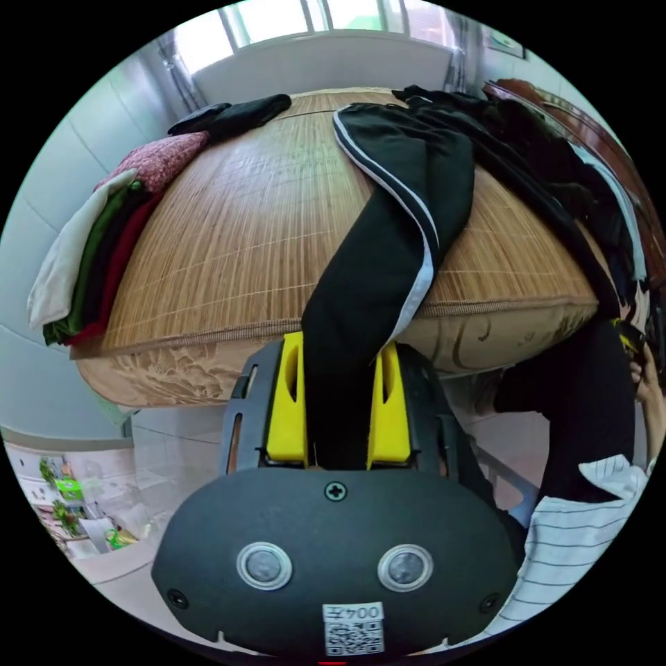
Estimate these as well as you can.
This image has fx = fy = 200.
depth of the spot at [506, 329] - 20.6 cm.
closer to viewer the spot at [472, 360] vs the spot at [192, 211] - The spot at [472, 360].
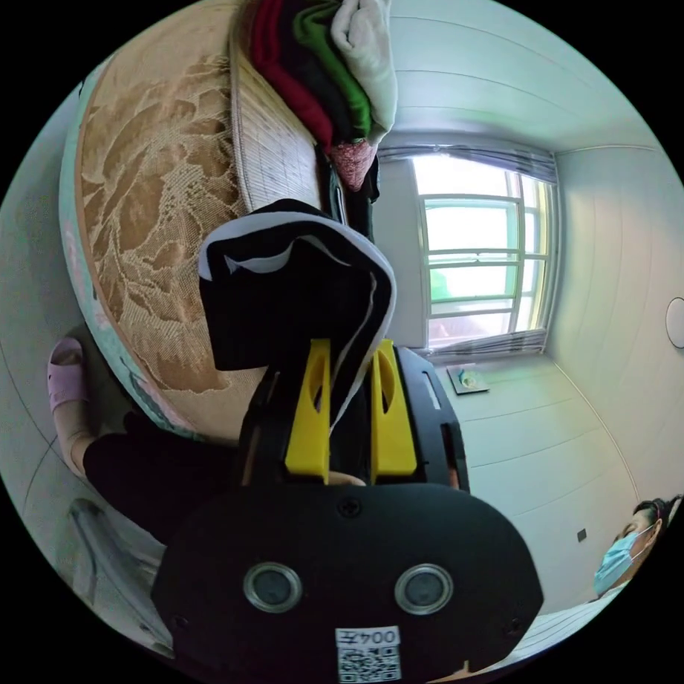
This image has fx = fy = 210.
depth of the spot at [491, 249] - 228.1 cm.
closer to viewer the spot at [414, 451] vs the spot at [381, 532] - The spot at [381, 532].
